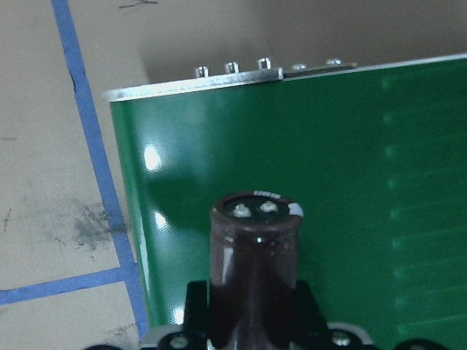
To aim at the capacitor at pixel (254,274), where should the TCP go, across and up or down? right by 0mm, up by 24mm
